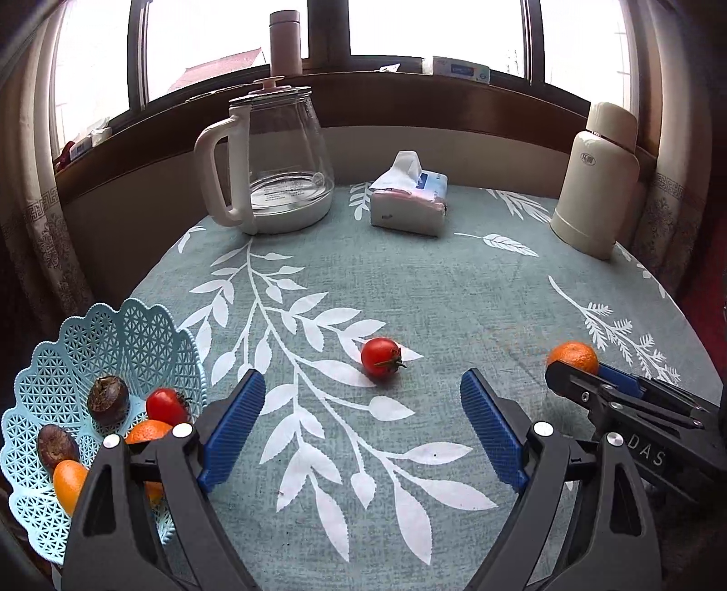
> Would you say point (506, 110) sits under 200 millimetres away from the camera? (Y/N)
N
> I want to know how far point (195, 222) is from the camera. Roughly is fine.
550 millimetres
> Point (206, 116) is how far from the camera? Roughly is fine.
412 millimetres
